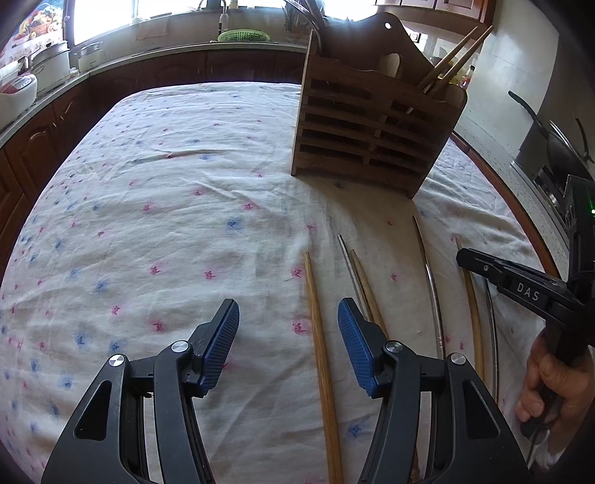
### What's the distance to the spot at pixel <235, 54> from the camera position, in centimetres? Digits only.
82.8

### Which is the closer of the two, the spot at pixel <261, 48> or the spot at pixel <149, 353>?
spot at pixel <149, 353>

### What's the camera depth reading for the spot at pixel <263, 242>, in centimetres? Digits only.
16.1

